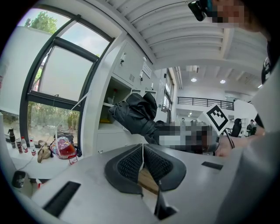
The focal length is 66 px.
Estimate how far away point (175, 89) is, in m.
5.748
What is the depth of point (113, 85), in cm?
67.3
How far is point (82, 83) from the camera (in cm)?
76.7
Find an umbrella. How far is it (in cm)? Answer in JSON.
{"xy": [138, 113], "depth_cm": 17.6}
